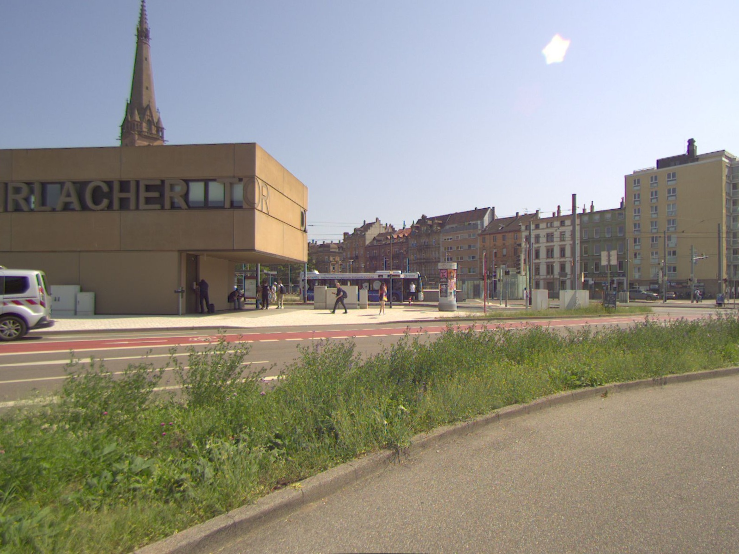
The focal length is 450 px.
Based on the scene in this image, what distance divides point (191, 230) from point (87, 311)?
221 inches

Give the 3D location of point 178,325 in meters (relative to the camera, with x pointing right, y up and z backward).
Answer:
(-6.62, -1.62, -16.00)

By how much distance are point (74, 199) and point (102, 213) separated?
1.60 m

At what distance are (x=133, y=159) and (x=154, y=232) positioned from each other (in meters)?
3.37

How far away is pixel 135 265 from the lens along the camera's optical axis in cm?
2120

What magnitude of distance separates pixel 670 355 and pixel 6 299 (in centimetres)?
1478

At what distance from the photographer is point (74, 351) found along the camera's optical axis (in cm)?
958

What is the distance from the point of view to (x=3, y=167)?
22.1m

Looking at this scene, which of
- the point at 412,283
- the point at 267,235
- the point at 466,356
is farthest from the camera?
the point at 412,283

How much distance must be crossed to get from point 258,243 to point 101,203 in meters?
7.49

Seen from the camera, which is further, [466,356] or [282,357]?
[282,357]

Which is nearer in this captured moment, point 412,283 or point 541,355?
point 541,355

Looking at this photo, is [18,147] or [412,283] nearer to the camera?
[18,147]

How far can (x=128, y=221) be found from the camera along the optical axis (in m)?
21.3

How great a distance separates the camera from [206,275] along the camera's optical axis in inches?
938

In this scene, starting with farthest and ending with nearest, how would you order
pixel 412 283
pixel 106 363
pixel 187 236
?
pixel 412 283 > pixel 187 236 > pixel 106 363

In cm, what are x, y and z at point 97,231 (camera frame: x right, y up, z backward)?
(-1249, 203, -2135)

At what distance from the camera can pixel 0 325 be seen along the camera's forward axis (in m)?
11.7

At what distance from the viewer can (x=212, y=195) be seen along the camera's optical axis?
21060 millimetres

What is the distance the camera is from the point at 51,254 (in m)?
21.6

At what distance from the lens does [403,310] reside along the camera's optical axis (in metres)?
24.6

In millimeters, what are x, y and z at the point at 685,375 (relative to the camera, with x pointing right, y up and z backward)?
(4993, -1487, -6998)

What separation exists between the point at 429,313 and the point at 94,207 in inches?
642
